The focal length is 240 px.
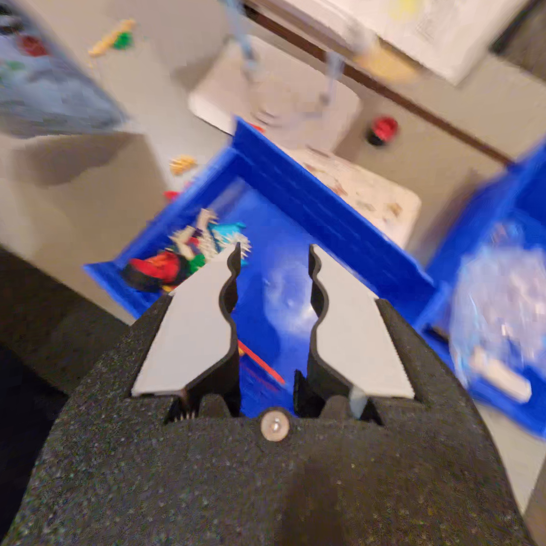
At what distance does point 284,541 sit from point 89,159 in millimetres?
462

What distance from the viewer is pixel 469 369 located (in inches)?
9.91

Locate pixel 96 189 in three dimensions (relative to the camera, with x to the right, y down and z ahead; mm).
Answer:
(-250, -118, 346)

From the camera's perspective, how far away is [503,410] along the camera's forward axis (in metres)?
0.27

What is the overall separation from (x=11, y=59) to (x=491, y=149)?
587 millimetres

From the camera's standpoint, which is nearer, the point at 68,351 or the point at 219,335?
the point at 219,335

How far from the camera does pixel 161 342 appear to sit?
7.5cm

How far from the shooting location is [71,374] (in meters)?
0.29

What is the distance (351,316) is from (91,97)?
34.9 cm

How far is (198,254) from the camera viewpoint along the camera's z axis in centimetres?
31.6

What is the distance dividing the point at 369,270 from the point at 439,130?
10.88 inches

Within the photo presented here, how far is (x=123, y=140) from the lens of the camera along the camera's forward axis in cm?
35.9

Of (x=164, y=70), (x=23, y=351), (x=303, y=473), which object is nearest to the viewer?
(x=303, y=473)

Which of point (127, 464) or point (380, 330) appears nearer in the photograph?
point (127, 464)

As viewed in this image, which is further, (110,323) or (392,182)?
(392,182)

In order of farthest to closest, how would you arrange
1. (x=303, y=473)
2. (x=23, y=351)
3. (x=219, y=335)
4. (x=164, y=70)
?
(x=164, y=70), (x=23, y=351), (x=219, y=335), (x=303, y=473)

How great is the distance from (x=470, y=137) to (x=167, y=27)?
0.52 meters

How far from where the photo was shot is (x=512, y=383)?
0.29 meters

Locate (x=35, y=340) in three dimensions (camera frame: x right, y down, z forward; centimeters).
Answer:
(-28.8, 8.1, 29.7)

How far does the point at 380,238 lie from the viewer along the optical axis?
239 mm

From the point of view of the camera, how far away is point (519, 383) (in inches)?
11.56

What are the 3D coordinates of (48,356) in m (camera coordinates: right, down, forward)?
(-0.269, 0.100, 0.295)

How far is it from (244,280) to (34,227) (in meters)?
0.30
